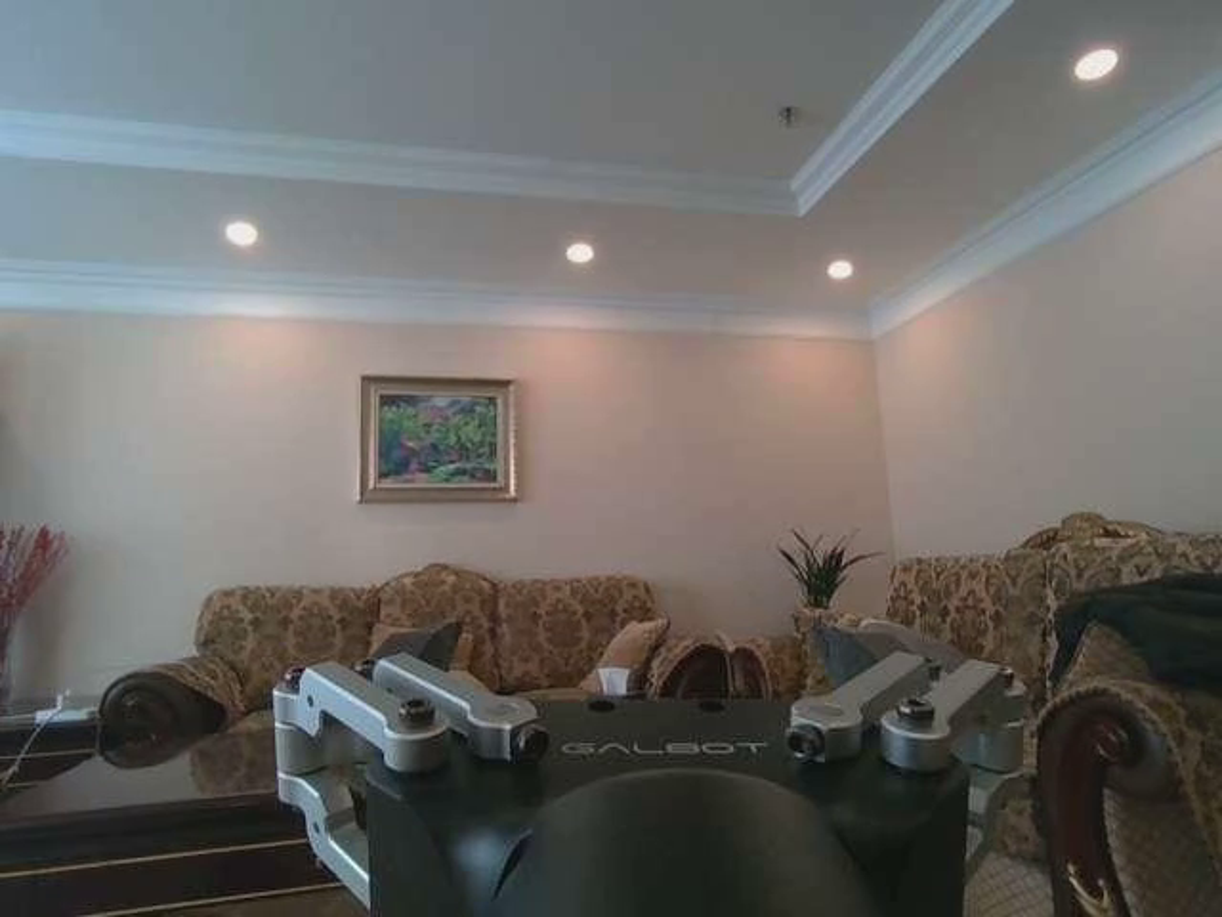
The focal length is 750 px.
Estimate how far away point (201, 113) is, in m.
2.693
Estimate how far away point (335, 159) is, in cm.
291.6
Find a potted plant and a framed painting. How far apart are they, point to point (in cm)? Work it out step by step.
Potted plant: at (821, 575), depth ≈ 386.3 cm
Framed painting: at (436, 436), depth ≈ 383.8 cm
Difference in the image plane ≈ 211.3 cm
Depth difference = 386.3 - 383.8 = 2.5 cm
Straight-line distance = √(difference in the image plane² + depth difference²) = √(211.3² + 2.5²) = 211.3 cm
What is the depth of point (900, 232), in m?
3.623
